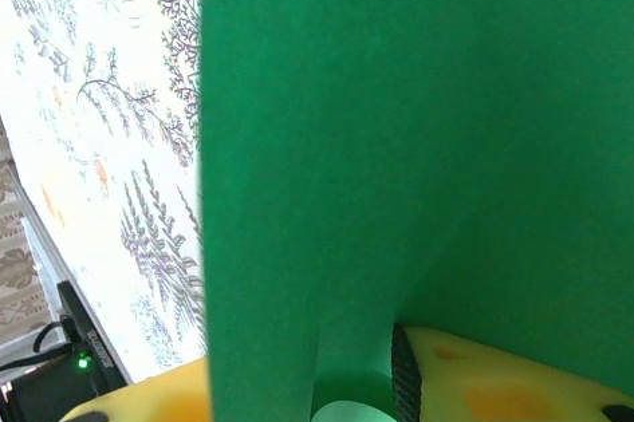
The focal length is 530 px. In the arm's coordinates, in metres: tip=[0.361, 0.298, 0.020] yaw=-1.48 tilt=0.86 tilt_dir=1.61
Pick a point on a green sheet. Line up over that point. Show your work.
Green sheet: at (492, 71)
Where the gripper would land: (353, 350)
Gap right in the picture ≈ 0.019 m
Gap up in the picture ≈ 0.054 m
Picture right, in the arm's axes = (cos(yaw), sin(yaw)) = (cos(-1.48), sin(-1.48)) = (0.091, -0.996)
Picture up, in the arm's axes = (-sin(yaw), cos(yaw)) = (0.996, 0.091)
Move = gap right × picture right + gap up × picture up = 0.019 × (0.091, -0.996) + 0.054 × (0.996, 0.091) = (0.056, -0.014) m
Goal = tip + move = (0.361, 0.298) + (0.056, -0.014) = (0.417, 0.284) m
Length of the move = √(0.056² + (-0.014)²) = 0.058 m
Lined up before the move (within 0.02 m)? 0.058 ≥ 0.02, so no
